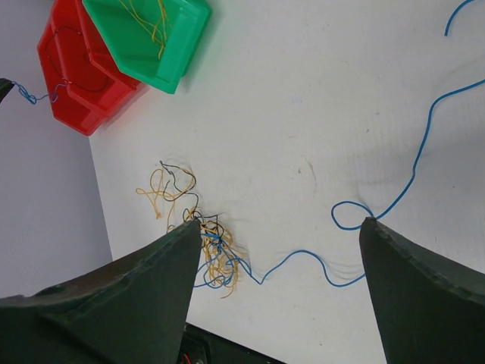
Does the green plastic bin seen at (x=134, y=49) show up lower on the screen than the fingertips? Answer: nope
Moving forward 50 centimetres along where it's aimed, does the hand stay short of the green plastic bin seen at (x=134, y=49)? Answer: nope
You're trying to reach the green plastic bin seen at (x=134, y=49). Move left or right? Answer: left
